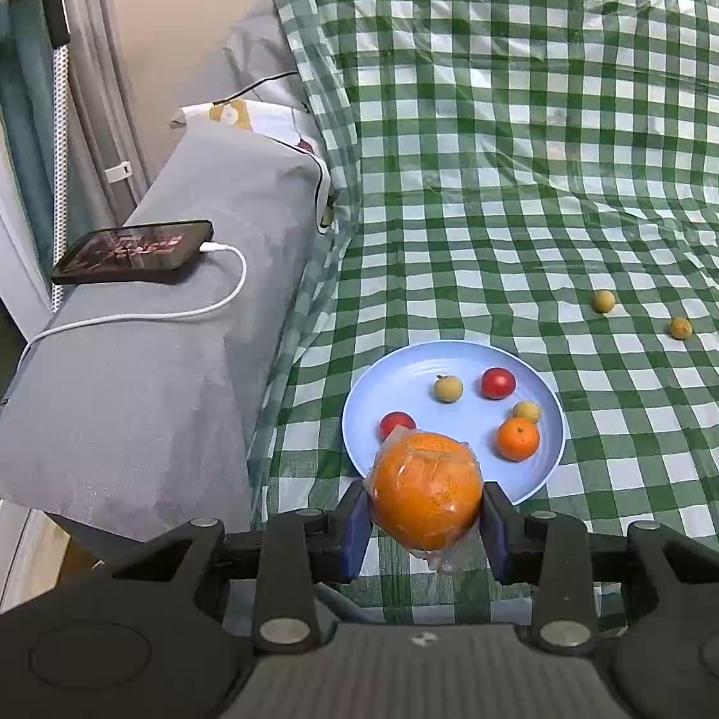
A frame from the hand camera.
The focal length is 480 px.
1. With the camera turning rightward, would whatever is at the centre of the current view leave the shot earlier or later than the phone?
Later.
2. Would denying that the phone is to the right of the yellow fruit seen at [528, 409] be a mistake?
No.
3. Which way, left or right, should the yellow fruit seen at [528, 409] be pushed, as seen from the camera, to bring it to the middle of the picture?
Left.
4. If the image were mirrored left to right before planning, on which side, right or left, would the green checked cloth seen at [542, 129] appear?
Left.
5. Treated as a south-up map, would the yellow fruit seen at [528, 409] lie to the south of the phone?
No.
